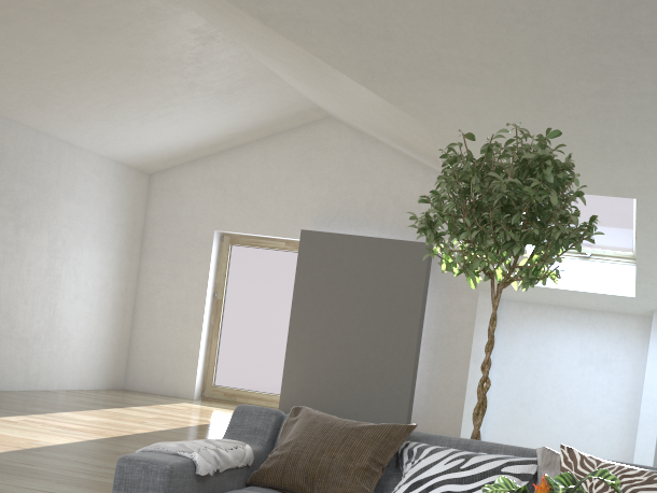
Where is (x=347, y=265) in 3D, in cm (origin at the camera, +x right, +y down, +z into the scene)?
(23, 23, 1147)

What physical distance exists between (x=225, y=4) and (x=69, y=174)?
4.66 m

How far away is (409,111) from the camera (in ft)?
25.2

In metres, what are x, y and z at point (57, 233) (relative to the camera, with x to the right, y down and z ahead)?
(-2.96, -0.11, 11.26)

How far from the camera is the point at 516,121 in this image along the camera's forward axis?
737cm

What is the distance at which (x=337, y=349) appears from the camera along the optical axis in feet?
37.3

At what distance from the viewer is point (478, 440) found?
364 centimetres

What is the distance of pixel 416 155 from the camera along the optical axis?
10963 mm

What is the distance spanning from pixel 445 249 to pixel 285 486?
1194 millimetres

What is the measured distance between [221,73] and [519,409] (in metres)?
4.66

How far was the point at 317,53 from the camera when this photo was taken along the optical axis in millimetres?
7364

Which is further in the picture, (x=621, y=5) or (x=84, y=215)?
(x=84, y=215)

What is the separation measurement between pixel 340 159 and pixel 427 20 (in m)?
5.37

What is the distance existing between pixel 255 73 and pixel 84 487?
5.96m

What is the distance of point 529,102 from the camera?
713 cm

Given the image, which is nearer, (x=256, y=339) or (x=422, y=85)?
(x=422, y=85)

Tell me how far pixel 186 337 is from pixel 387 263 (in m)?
2.88

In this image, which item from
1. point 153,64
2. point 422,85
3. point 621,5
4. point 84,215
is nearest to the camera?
point 621,5

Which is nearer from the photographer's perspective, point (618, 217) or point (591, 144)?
point (591, 144)

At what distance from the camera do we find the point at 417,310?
11.1 m

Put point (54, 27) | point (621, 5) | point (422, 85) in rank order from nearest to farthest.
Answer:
point (621, 5) < point (422, 85) < point (54, 27)

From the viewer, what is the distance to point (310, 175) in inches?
478

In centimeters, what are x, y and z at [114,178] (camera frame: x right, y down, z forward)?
(-253, -78, 1219)
